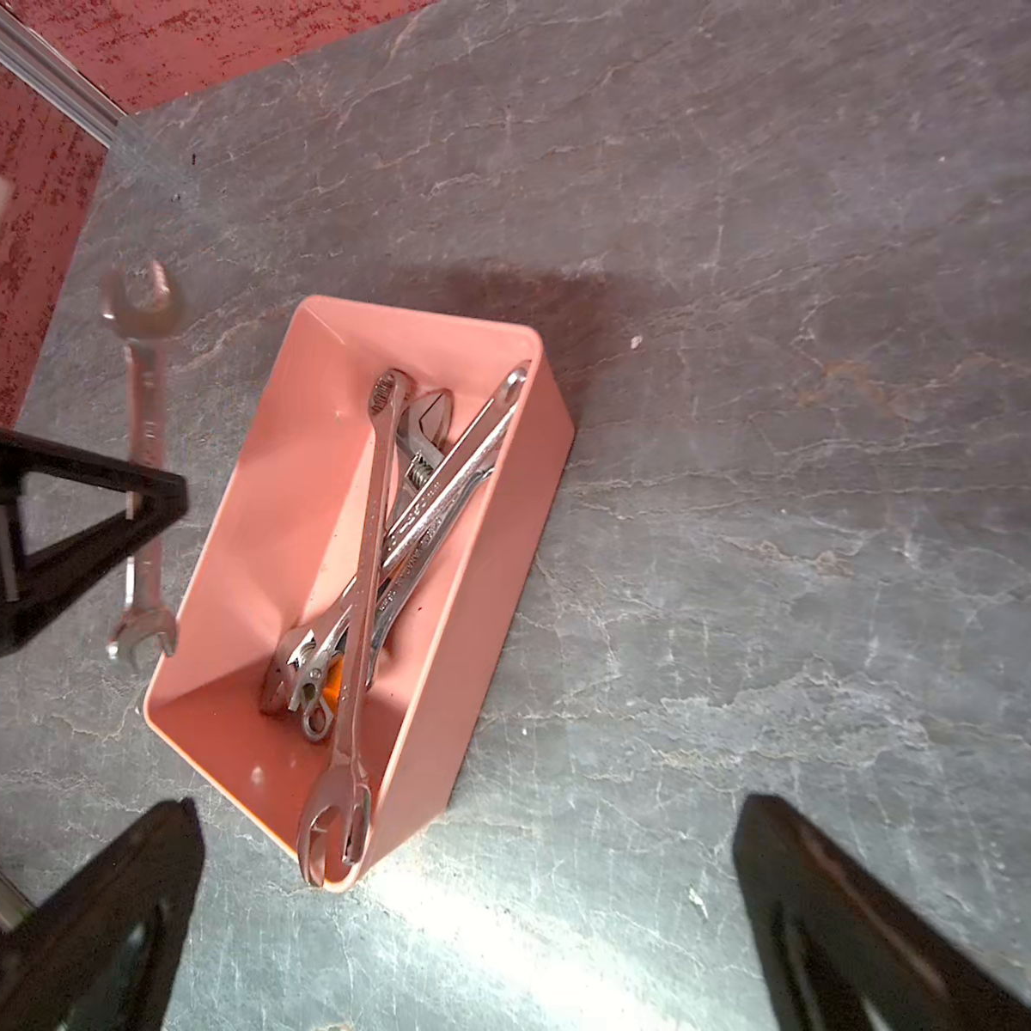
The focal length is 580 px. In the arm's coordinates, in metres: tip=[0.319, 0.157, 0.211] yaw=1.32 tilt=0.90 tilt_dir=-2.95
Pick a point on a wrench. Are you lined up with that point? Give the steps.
Wrench: at (340, 796)
Where the gripper would land if it went straight down: (672, 760)
Gap right in the image ≈ -0.115 m
Gap up in the image ≈ -0.012 m
Image right, in the arm's axes = (cos(yaw), sin(yaw)) = (cos(1.32), sin(1.32)) = (0.248, 0.969)
Image up, in the arm's axes = (-sin(yaw), cos(yaw)) = (-0.969, 0.248)
Move = gap right * image right + gap up * image up = -0.115 * (0.248, 0.969) + (-0.012) * (-0.969, 0.248) = (-0.017, -0.114) m
Goal = tip + move = (0.319, 0.157) + (-0.017, -0.114) = (0.302, 0.043) m
Distance to move = sqrt((-0.017)^2 + (-0.114)^2) = 0.115 m
Lined up (within 0.02 m)? 0.115 >= 0.02, so no
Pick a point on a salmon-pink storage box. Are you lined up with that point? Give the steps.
Salmon-pink storage box: at (277, 560)
Where the gripper would land if it went straight down: (672, 760)
Gap right in the image ≈ -0.214 m
Gap up in the image ≈ 0.100 m
Image right, in the arm's axes = (cos(yaw), sin(yaw)) = (cos(1.32), sin(1.32)) = (0.248, 0.969)
Image up, in the arm's axes = (-sin(yaw), cos(yaw)) = (-0.969, 0.248)
Move = gap right * image right + gap up * image up = -0.214 * (0.248, 0.969) + 0.100 * (-0.969, 0.248) = (-0.150, -0.183) m
Goal = tip + move = (0.319, 0.157) + (-0.150, -0.183) = (0.169, -0.026) m
Distance to move = sqrt((-0.150)^2 + (-0.183)^2) = 0.237 m
Lined up (within 0.02 m)? 0.237 >= 0.02, so no
